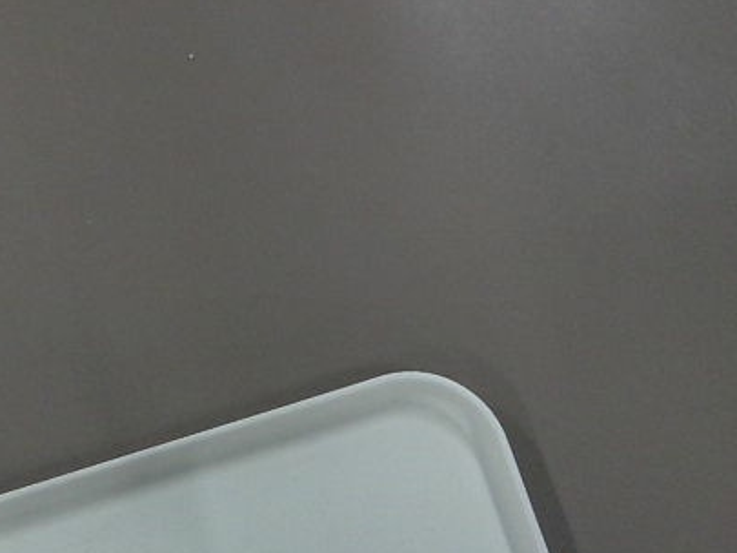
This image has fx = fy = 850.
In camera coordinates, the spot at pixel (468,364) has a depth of 12 inches.
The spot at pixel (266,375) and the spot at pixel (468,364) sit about 3 inches from each other.
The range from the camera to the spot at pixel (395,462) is 12 inches.
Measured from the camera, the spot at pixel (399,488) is 12 inches away.
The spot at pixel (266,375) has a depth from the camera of 12 inches.
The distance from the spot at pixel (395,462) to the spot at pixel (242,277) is 4 inches.
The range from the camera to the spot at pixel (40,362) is 12 inches.
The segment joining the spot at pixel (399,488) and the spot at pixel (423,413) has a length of 1 inch.
